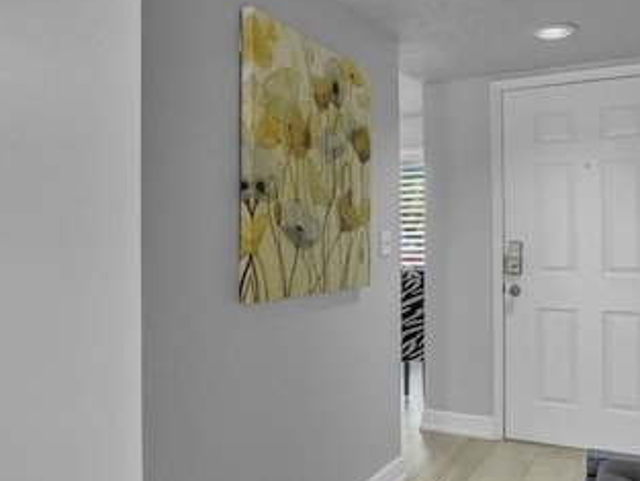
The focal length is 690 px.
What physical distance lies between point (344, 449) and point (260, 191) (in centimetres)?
123

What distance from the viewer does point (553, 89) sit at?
3.95 m

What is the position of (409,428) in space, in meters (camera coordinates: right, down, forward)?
(0.56, 1.18, 4.35)

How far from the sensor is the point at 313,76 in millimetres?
2523

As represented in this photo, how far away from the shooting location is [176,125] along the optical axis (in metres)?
1.86

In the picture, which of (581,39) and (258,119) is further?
(581,39)

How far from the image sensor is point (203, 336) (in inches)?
77.4

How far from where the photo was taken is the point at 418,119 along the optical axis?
267 inches

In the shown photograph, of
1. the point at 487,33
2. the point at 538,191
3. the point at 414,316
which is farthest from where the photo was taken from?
the point at 414,316

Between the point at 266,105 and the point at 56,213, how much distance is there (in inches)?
29.6

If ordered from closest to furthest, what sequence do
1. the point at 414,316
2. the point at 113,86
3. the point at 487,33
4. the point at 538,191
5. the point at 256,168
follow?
the point at 113,86, the point at 256,168, the point at 487,33, the point at 538,191, the point at 414,316

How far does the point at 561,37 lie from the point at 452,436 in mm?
2282

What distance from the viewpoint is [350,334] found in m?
2.86

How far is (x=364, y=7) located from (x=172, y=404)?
1841mm

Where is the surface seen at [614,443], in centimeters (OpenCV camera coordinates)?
(159, 110, 382)

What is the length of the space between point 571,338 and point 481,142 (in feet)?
4.04

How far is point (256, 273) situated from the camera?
85.2 inches

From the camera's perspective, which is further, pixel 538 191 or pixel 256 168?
pixel 538 191

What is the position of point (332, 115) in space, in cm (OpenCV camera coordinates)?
(4, -47, 264)

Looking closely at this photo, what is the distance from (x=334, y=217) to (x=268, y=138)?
0.53 metres

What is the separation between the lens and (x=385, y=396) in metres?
3.21

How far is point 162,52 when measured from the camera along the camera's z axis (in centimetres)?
180

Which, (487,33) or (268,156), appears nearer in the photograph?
(268,156)
